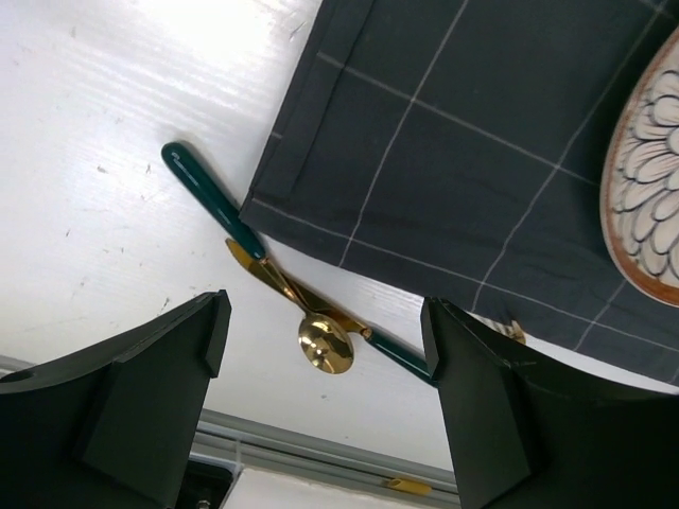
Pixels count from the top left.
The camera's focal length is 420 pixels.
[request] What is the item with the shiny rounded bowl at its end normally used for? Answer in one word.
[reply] Eating
[request] From the camera's point of view, is the spot at <554, 81> or the spot at <507, 477> farther away?
[reply] the spot at <554, 81>
[request] The gold spoon @ <325, 346> or the spot at <292, 429>: which one is nearer the camera?
[reply] the gold spoon @ <325, 346>
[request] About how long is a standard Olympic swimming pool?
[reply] 50 metres
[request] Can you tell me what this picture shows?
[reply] A black gripper is over a white surface with green-handled gold cutlery, a dark checked cloth and part of a patterned dish.
[request] I need the depth offset of the spot at <216, 381> relative to the spot at <261, 174>, please. Give it in centimetres.
[reply] 7.8 centimetres
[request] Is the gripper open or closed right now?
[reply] The gripper is open, with a wide gap between its two black fingers.
